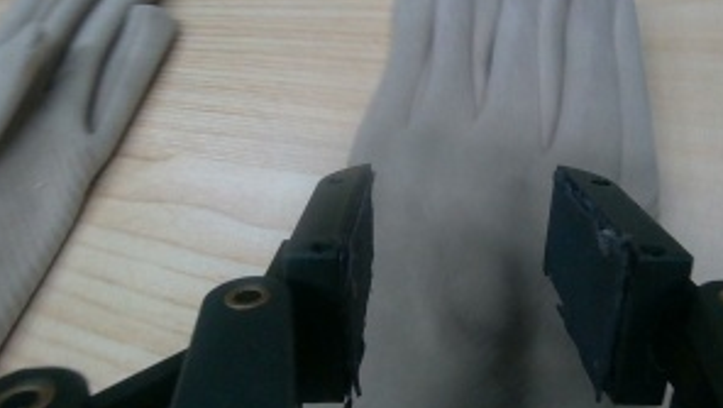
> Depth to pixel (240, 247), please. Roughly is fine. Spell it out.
six inches
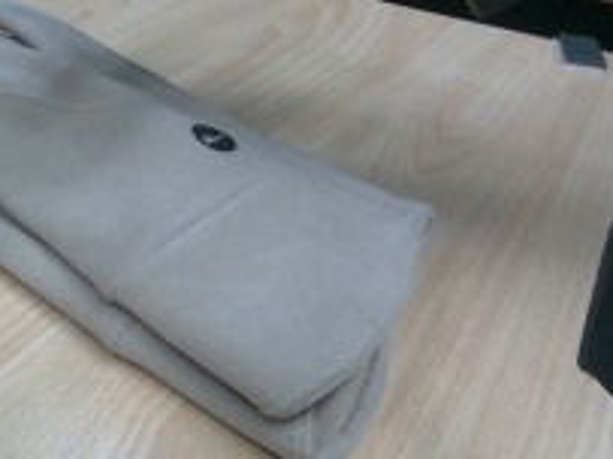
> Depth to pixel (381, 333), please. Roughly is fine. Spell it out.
seven inches
